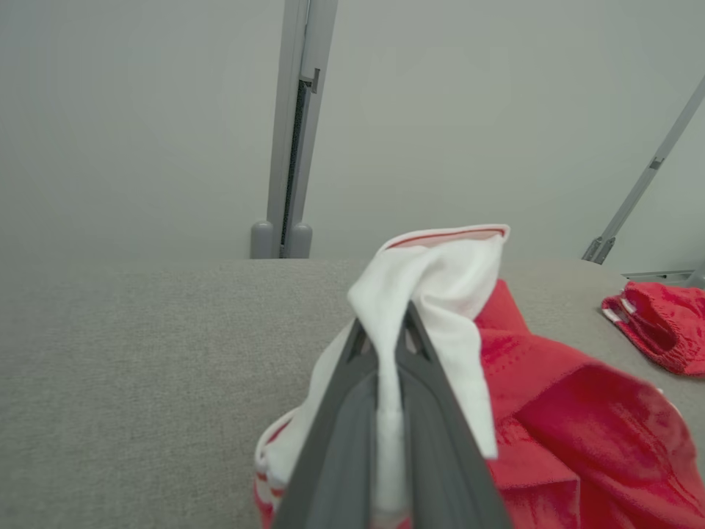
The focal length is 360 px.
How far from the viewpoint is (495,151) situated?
2.330ft

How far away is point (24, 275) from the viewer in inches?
11.22

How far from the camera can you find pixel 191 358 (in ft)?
0.800

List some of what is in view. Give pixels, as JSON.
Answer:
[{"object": "jersey", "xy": [571, 427]}]

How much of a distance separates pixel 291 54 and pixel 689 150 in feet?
3.686

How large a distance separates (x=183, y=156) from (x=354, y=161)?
10.16 inches

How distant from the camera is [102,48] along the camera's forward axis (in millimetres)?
434

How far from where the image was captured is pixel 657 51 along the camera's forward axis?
68.5cm

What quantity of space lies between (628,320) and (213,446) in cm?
41.8

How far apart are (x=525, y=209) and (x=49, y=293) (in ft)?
2.850

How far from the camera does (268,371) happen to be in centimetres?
24.3

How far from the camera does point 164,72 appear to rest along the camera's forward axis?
46.7 centimetres

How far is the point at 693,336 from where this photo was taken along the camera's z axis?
33.1cm

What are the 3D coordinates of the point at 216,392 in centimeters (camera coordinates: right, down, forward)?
(-8.0, 7.6, 22.5)

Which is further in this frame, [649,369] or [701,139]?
[701,139]

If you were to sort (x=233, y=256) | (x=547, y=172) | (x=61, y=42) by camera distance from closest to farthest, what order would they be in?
(x=61, y=42) < (x=233, y=256) < (x=547, y=172)

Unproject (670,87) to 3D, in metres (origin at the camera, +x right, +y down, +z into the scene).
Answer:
(0.762, -0.427, 0.762)

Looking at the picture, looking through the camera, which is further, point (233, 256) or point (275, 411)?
point (233, 256)
